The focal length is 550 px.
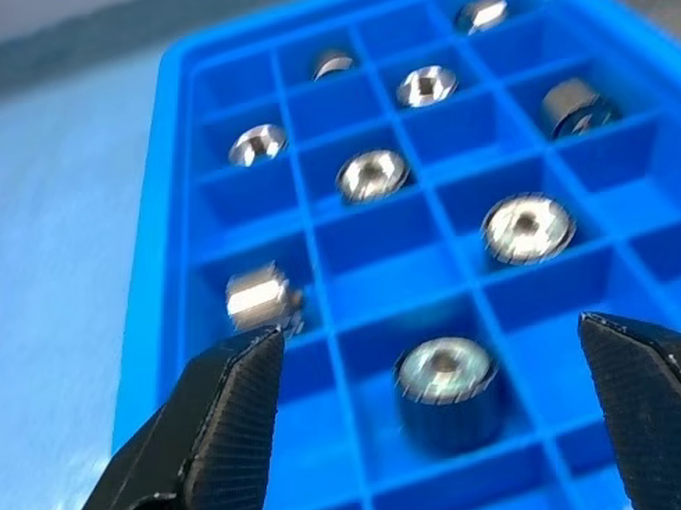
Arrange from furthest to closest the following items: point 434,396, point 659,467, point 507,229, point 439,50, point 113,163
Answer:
point 113,163 > point 439,50 > point 507,229 > point 434,396 > point 659,467

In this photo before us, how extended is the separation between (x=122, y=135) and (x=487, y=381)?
328mm

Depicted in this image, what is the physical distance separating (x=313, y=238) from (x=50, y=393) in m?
0.143

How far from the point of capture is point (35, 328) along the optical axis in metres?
0.286

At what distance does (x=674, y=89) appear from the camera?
8.00 inches

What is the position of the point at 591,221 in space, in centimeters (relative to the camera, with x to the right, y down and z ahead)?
(9.1, -1.2, 19.2)

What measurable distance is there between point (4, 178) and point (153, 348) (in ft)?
0.976

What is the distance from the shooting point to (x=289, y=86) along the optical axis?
33.3cm

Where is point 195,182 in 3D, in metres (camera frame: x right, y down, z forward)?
(-0.067, -0.033, 0.260)

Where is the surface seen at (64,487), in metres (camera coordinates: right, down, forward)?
(-0.107, 0.091, 0.219)

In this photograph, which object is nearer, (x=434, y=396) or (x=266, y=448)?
(x=266, y=448)

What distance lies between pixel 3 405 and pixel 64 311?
0.052 metres

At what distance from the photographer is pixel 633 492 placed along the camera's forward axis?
0.083m

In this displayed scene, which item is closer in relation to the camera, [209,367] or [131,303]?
[209,367]

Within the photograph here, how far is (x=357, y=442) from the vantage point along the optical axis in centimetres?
15.8

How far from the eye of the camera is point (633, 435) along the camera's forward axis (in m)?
0.083

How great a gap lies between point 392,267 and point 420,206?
3.0 centimetres

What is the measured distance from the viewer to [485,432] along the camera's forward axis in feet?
0.555

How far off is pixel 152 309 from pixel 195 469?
12.6 centimetres

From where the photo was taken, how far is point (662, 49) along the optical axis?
0.213 m

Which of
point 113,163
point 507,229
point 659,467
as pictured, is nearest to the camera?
point 659,467

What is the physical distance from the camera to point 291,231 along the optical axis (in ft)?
0.727

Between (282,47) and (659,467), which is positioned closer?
(659,467)
